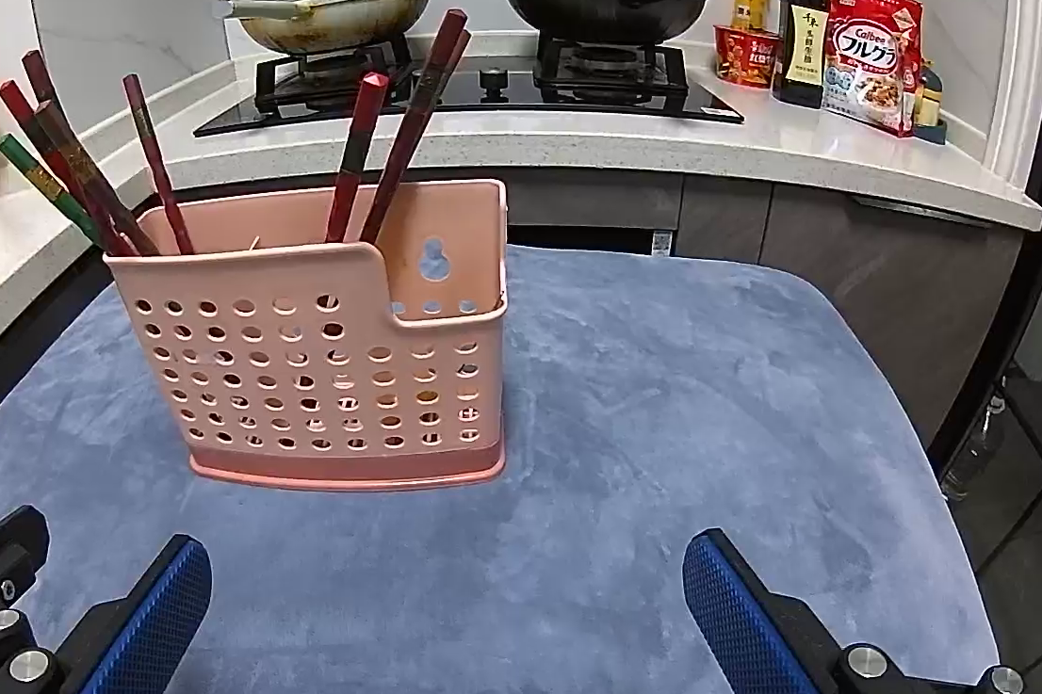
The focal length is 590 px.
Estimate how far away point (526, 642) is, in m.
0.24
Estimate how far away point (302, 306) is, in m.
0.24
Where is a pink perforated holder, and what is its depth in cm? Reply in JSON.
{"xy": [304, 363], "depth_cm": 26.0}
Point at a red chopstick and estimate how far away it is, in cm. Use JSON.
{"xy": [373, 88], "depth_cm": 16.3}
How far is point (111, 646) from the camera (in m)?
0.07
